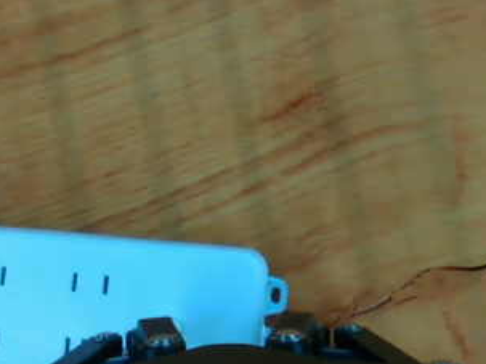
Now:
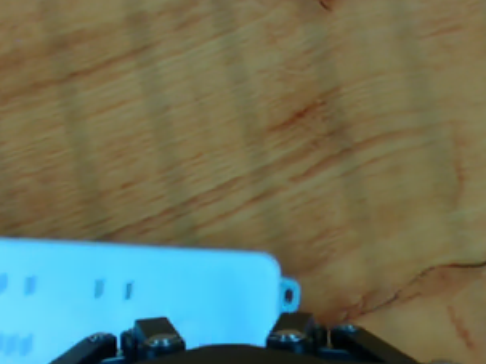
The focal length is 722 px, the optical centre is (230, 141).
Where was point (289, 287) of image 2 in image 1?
[276, 286]
